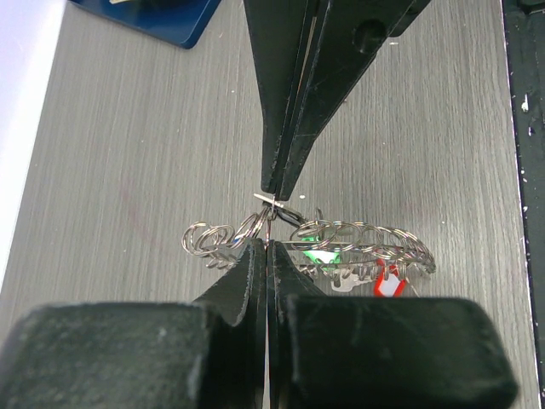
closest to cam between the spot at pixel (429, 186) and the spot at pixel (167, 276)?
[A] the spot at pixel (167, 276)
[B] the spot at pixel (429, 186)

[B] the spot at pixel (429, 186)

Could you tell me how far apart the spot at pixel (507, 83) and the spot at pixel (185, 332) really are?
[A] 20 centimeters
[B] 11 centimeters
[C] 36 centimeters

[C] 36 centimeters

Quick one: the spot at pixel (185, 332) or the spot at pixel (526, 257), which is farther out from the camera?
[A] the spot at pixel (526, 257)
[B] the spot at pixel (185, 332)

[A] the spot at pixel (526, 257)

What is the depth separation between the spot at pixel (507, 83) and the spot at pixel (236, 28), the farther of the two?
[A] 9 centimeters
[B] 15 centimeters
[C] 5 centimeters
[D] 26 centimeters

[B] 15 centimeters

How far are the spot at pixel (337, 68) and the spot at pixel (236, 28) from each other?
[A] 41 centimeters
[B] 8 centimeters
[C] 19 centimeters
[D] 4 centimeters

[A] 41 centimeters

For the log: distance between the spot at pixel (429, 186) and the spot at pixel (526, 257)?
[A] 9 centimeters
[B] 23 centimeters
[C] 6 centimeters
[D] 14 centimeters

[A] 9 centimeters

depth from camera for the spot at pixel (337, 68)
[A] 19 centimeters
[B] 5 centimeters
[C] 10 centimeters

[C] 10 centimeters

